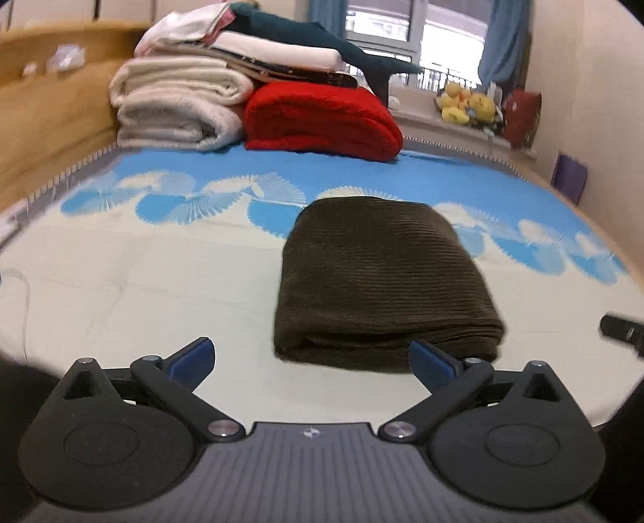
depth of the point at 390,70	98.8 cm.
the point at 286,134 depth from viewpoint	101.7 cm.
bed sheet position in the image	141,290
